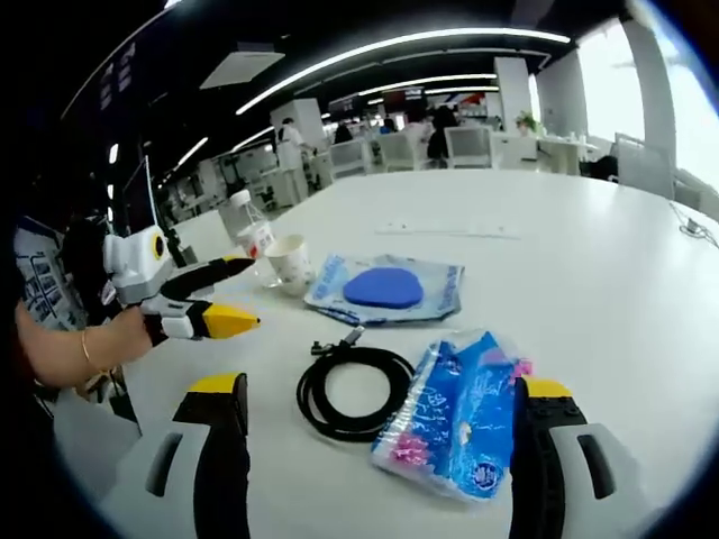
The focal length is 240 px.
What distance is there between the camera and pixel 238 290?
1.390ft

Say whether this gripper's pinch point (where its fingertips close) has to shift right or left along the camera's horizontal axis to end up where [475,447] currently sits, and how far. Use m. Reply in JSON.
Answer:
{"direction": "right", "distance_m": 0.066}

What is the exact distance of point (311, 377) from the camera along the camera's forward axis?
22.0 cm

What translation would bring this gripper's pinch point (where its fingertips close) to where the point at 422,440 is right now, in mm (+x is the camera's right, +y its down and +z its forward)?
(26, 75, 21)

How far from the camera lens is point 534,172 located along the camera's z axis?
0.71 m

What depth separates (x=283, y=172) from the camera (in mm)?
3186

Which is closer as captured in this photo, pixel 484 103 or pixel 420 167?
pixel 420 167

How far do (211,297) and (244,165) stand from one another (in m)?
5.74

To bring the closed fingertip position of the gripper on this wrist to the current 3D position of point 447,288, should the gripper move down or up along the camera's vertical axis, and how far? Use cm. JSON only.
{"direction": "up", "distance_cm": 3.7}

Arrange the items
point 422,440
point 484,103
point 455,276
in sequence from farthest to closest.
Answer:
point 484,103 → point 455,276 → point 422,440

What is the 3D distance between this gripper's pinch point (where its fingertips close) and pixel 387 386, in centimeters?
9.8

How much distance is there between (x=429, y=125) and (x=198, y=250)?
2.56 m

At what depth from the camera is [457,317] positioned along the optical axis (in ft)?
0.87

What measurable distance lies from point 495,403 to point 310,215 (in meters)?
0.70

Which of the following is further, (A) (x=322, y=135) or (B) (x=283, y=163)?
(A) (x=322, y=135)

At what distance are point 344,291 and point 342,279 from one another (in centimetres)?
3.6

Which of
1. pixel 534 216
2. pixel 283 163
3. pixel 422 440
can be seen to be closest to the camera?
pixel 422 440

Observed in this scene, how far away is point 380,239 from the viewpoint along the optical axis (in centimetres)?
46.7

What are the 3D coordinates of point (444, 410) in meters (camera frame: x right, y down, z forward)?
(0.058, 0.115, 0.170)

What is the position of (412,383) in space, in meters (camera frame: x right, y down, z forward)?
(0.034, 0.101, 0.199)

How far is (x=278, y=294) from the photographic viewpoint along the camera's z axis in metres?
0.38

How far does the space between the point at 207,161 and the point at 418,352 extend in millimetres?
6248

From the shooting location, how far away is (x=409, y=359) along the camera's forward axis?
0.759 feet

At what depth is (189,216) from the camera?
4071 mm

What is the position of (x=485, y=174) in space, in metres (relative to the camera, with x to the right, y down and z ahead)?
(0.404, -0.360, 0.747)

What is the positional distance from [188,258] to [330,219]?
164.7 centimetres
